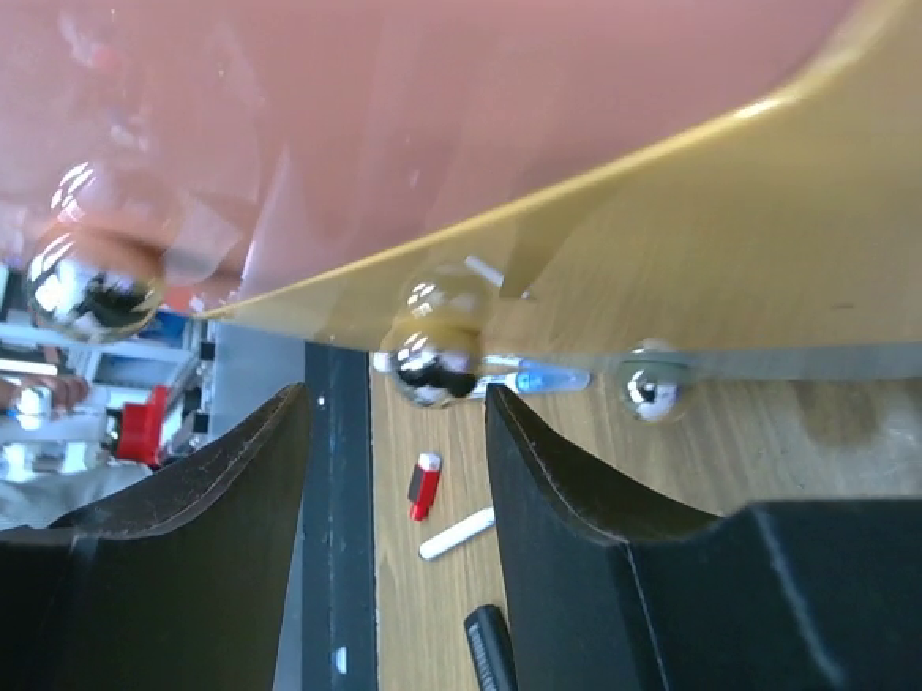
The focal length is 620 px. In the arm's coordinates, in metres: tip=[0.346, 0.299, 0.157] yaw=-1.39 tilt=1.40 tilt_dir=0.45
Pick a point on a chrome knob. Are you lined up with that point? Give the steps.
Chrome knob: at (433, 365)
Where the gripper would land if lowered straight down: (422, 401)
Offset right in the picture ≈ 0.011 m
Offset up in the picture ≈ 0.006 m
Picture right, in the arm's axes = (cos(yaw), sin(yaw)) = (cos(-1.39), sin(-1.39)) = (0.180, -0.984)
Picture up, in the arm's axes = (-sin(yaw), cos(yaw)) = (0.984, 0.180)
Move = offset right × picture right + offset up × picture up = 0.011 × (0.180, -0.984) + 0.006 × (0.984, 0.180) = (0.008, -0.010) m
Target = tip + move = (0.346, 0.299) + (0.008, -0.010) = (0.354, 0.289) m
Distance to move = √(0.008² + (-0.010)²) = 0.013 m
Lined up (within 0.02 m)? 0.013 < 0.02, so yes
